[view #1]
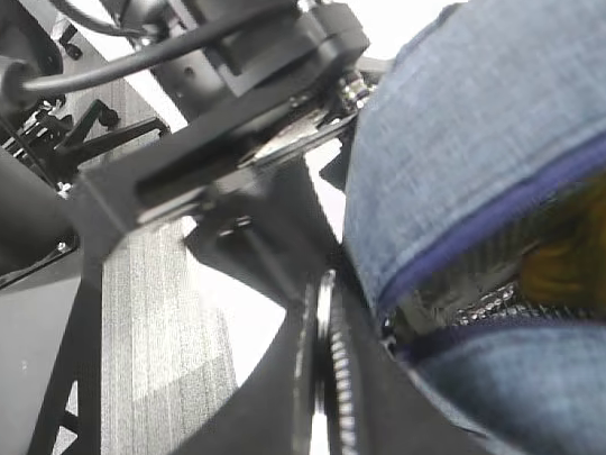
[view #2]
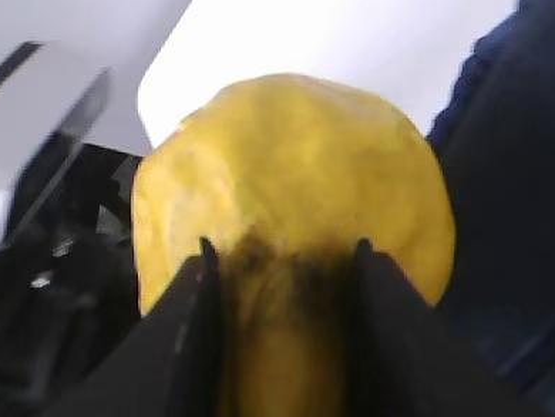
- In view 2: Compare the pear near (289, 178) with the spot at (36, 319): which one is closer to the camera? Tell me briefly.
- The pear near (289, 178) is nearer the lens.
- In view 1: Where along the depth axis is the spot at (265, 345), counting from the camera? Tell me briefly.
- That's 0.37 meters.
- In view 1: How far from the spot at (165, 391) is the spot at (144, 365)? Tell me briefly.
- Roughly 0.12 meters.
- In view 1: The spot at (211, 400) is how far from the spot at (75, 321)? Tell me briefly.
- approx 0.88 meters
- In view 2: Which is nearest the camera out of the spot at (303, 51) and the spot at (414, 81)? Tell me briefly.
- The nearer one is the spot at (414, 81).
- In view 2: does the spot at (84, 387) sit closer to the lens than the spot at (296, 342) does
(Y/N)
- Y
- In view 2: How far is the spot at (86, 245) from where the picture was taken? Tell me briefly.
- Depth: 0.25 meters.
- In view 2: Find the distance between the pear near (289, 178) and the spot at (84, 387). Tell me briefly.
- I get 0.05 meters.
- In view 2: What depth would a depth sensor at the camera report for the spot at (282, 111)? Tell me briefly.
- That's 0.12 meters.
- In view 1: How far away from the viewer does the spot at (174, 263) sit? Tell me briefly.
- The spot at (174, 263) sits about 1.59 meters away.
